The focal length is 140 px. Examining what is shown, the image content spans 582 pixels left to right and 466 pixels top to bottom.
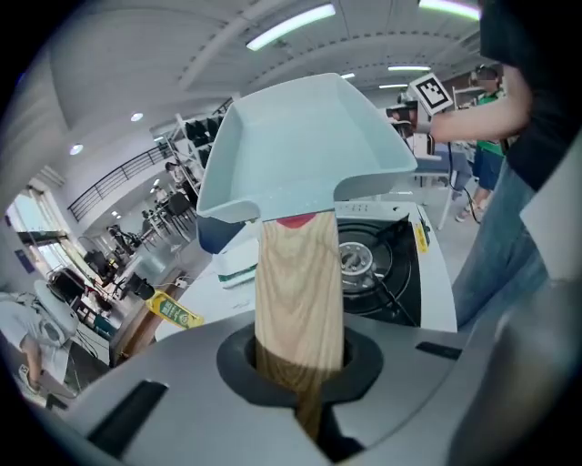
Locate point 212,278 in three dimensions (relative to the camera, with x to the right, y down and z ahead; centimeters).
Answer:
(-27.6, 14.9, 41.6)

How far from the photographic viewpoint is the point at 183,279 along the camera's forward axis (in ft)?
5.152

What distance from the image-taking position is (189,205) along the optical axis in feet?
8.447

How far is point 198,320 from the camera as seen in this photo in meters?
0.272

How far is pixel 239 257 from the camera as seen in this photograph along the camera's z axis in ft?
1.124

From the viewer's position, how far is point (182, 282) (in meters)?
1.547

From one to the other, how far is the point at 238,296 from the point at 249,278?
0.059 metres

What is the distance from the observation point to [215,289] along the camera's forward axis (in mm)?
368

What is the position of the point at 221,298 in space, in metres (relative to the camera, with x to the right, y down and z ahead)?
(-0.201, 0.181, 0.336)

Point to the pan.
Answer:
(305, 146)

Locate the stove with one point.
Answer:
(383, 265)

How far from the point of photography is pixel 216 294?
354mm

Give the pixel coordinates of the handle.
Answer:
[297, 292]

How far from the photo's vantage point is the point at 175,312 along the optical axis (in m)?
0.224

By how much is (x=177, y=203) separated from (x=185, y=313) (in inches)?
121.47

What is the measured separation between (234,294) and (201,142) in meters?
2.259
